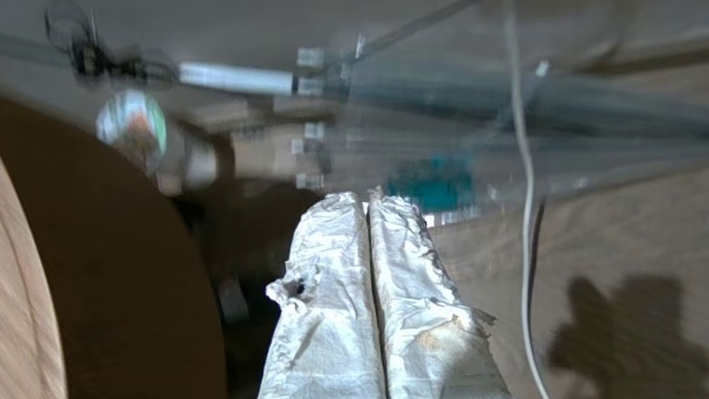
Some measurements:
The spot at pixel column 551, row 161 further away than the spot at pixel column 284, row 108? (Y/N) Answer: N.
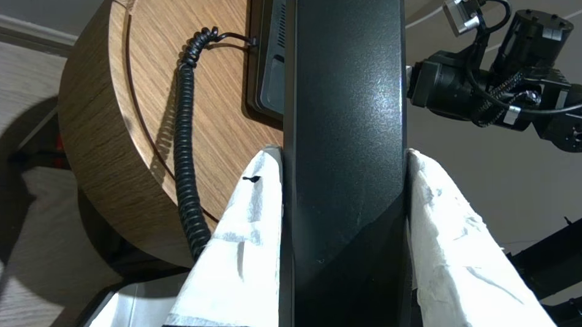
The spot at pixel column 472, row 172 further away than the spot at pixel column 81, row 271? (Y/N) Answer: Y.
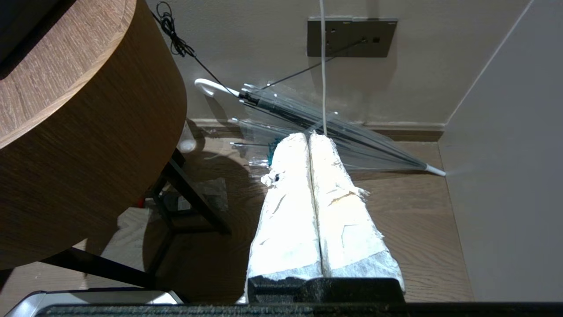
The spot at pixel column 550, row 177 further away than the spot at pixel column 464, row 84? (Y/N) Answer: N.
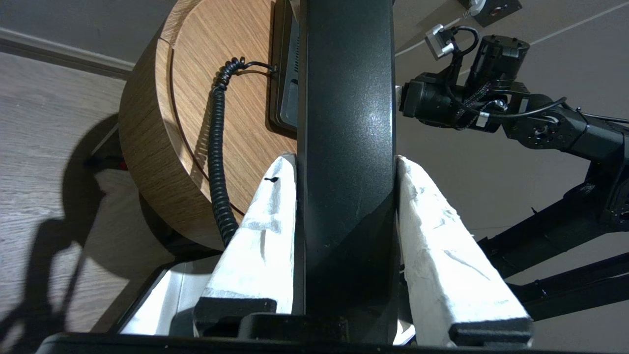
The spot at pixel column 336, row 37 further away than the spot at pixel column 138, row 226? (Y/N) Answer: N.
